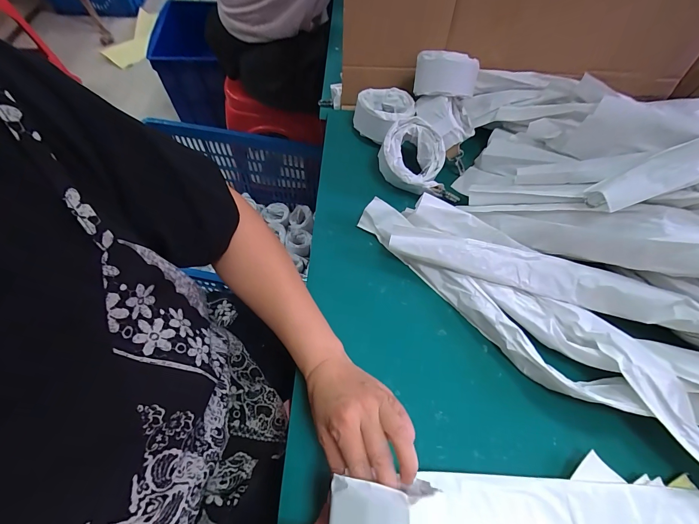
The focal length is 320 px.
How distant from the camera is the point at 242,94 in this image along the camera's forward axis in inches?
39.94

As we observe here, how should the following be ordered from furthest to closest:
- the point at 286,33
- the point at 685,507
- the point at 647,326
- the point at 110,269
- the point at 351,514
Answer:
1. the point at 286,33
2. the point at 647,326
3. the point at 685,507
4. the point at 351,514
5. the point at 110,269

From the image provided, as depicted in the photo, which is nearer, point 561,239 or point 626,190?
point 626,190

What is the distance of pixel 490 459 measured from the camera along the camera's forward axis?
340mm

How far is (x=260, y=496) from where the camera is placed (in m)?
0.41

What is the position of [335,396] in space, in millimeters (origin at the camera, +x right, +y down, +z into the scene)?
(-13, 122, 293)

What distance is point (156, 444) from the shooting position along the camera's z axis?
21.0 centimetres

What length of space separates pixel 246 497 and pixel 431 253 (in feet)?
1.25

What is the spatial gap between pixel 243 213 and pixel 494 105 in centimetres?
44.4

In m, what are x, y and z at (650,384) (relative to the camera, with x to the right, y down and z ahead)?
(0.317, 0.129, 0.339)

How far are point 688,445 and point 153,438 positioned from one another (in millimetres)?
486

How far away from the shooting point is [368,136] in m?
0.54

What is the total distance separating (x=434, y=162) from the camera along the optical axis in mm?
468

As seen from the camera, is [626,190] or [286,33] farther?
[286,33]

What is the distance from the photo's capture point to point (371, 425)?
0.28 m

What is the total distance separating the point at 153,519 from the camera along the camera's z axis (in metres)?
0.20

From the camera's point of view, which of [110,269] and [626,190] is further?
[626,190]

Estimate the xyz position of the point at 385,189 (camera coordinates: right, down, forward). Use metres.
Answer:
(0.057, -0.113, 0.499)

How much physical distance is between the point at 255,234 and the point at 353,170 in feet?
0.86

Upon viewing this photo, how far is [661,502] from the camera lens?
317 millimetres

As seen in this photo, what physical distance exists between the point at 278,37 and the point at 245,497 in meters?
0.97

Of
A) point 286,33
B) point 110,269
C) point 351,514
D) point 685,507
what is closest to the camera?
point 110,269

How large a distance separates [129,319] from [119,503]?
4.09 inches
